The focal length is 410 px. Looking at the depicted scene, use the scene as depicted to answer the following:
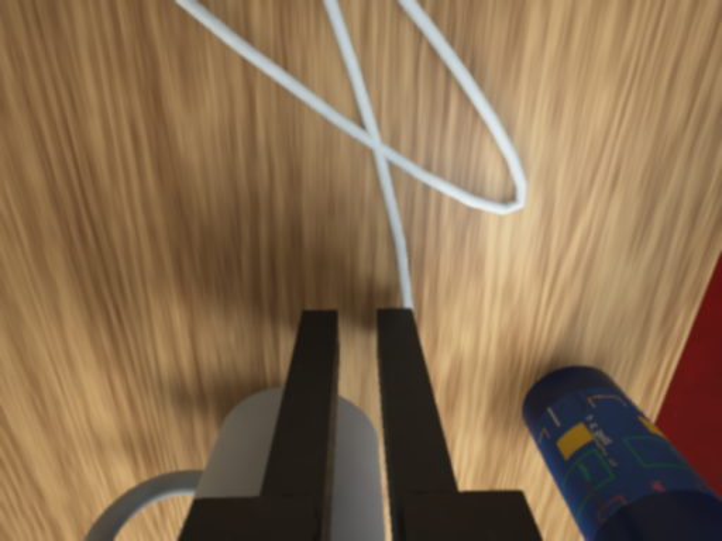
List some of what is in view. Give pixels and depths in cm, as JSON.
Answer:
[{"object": "mug", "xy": [247, 465], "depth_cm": 14.6}, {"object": "bottle", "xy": [615, 462], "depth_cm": 13.8}]

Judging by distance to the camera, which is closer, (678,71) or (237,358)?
(678,71)

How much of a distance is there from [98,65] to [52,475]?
0.629 ft

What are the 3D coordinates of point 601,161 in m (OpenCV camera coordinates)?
(0.085, -0.039, 0.147)

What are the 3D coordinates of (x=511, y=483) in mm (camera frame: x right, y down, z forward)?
(76, 108, 210)

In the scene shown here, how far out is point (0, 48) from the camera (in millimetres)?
130

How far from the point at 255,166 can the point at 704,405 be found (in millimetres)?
1515

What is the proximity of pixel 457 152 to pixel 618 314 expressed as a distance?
0.098m

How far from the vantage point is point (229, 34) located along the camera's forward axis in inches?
4.96

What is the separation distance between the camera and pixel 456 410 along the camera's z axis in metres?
0.190

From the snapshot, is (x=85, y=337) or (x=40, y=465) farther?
(x=40, y=465)

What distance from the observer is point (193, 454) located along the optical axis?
199mm

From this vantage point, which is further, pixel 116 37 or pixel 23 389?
pixel 23 389

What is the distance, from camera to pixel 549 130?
14.2 cm

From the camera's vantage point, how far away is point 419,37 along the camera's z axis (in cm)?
13.1

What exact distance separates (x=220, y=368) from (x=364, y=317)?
0.219 ft

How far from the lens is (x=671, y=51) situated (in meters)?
0.133

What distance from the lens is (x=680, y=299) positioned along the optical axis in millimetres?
169
